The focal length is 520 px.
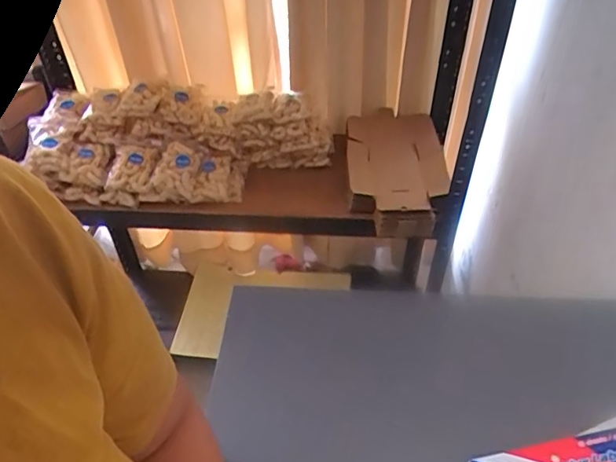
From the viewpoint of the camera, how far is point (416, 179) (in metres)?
0.974

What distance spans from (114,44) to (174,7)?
0.555 ft

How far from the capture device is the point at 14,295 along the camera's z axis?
0.223 m

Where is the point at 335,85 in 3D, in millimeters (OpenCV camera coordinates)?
(52, -273, 981)

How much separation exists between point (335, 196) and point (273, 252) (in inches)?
23.72

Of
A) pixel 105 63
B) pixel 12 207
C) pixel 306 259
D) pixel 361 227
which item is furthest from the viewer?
pixel 306 259

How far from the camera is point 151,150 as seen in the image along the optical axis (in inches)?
39.64

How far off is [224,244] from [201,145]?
456mm

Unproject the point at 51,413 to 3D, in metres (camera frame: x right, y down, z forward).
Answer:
(-0.110, 0.078, 0.224)

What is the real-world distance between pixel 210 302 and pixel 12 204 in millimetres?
1313

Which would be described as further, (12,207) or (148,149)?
(148,149)

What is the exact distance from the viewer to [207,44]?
3.347 ft

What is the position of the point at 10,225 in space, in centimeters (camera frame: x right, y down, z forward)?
(-12.9, -0.2, 22.6)

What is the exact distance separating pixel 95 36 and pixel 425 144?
696 mm

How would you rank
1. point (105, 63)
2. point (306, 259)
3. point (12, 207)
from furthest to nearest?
1. point (306, 259)
2. point (105, 63)
3. point (12, 207)

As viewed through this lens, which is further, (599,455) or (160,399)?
(599,455)

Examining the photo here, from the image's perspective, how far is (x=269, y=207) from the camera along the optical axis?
1043 mm

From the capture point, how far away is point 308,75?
1.013m

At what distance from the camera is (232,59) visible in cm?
105.1

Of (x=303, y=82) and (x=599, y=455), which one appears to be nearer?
(x=599, y=455)

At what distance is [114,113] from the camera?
3.282ft

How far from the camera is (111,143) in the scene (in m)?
1.011

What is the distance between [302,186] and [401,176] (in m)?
0.205
